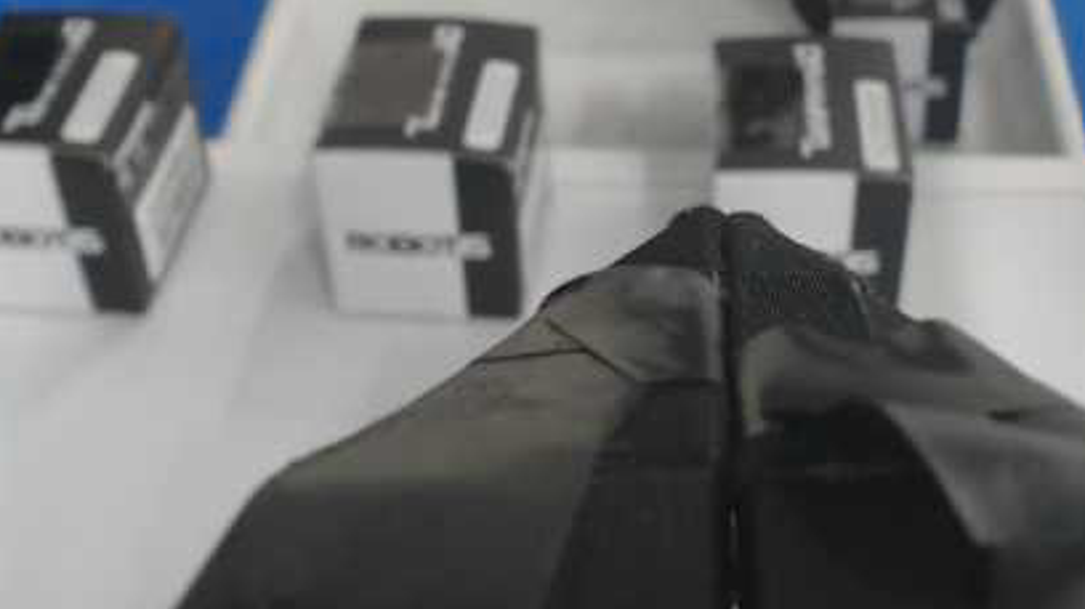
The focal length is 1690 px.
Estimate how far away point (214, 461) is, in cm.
41.2
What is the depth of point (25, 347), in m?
0.438
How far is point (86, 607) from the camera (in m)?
0.378
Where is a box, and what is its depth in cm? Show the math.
Position in the image: (73, 174)
Edges: (70, 14), (70, 309)
Span in the image = 309 - 14 = 295 px
Real span: about 7.9 cm
Depth = focal length * real span / span in the image = 1690 * 7.9 / 295 = 45.3 cm
